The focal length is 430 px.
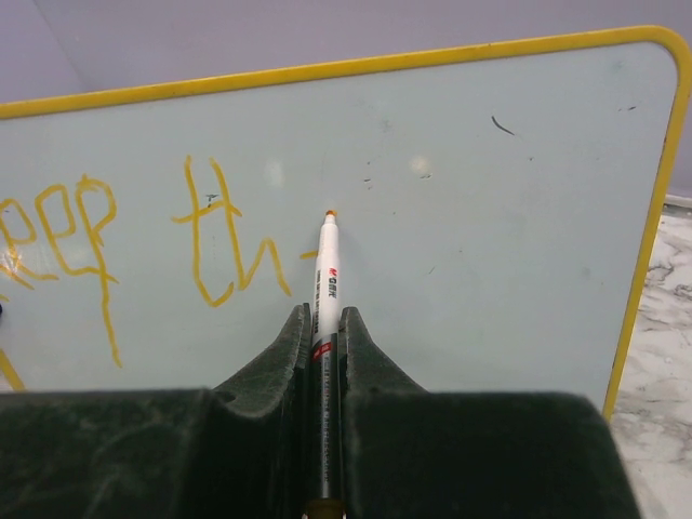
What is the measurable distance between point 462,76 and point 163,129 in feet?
0.42

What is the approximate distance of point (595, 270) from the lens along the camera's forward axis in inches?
8.55

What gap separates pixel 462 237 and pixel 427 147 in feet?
0.16

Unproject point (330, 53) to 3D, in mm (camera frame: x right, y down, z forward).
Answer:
(-23, -248, 500)

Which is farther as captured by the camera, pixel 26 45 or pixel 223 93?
pixel 26 45

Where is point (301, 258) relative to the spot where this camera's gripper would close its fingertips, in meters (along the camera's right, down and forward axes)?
(-0.018, -0.021, 0.062)

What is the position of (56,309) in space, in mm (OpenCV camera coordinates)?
(-150, 24, 215)

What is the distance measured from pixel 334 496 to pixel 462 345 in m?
0.17

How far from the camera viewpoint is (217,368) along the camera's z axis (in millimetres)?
236

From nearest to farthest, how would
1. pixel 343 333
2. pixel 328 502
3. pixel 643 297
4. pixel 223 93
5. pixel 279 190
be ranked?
pixel 328 502, pixel 343 333, pixel 223 93, pixel 279 190, pixel 643 297

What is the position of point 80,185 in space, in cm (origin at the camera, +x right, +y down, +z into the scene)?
(-12.0, -3.5, 18.8)

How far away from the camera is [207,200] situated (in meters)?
0.20

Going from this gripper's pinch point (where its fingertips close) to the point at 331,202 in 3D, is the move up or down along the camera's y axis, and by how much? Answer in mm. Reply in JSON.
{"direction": "up", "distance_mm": 48}

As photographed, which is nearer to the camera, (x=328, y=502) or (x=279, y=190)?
(x=328, y=502)

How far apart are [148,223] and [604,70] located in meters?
0.21

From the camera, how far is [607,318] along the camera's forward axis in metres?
0.23

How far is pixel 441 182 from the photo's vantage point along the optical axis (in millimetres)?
197

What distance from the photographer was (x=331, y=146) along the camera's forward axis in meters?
0.19

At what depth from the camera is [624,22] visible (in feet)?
1.24

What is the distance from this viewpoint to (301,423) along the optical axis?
86 mm

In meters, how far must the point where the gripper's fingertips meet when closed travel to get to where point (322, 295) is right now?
0.009

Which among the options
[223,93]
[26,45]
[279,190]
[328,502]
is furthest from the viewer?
[26,45]

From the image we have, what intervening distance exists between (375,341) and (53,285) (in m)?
0.17

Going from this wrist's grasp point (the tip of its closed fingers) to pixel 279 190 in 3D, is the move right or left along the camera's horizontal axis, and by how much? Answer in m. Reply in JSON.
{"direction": "left", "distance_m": 0.026}

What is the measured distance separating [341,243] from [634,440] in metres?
0.29

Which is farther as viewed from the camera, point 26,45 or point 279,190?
point 26,45

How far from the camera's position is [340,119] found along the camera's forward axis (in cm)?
18.3
